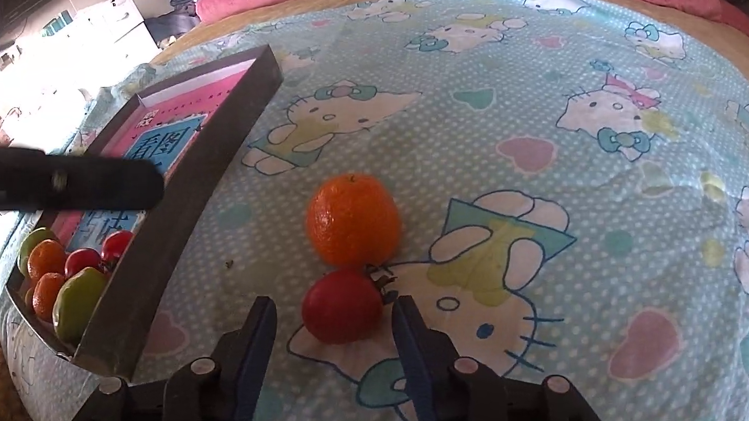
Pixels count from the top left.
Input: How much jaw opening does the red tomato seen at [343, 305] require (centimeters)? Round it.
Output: I'd estimate 3 cm.
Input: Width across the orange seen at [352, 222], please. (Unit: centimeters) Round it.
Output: Close to 4 cm.
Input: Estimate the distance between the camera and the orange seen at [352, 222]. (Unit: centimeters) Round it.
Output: Roughly 13 cm.
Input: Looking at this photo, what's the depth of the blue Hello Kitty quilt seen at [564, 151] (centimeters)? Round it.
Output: 14 cm or so.
